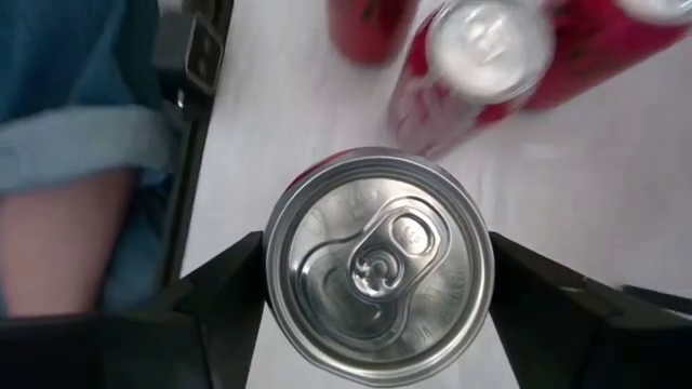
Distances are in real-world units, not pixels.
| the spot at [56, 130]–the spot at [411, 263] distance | 10 in |
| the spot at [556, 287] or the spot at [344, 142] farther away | the spot at [344, 142] |
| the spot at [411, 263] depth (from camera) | 3 in |
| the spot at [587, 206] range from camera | 11 in |
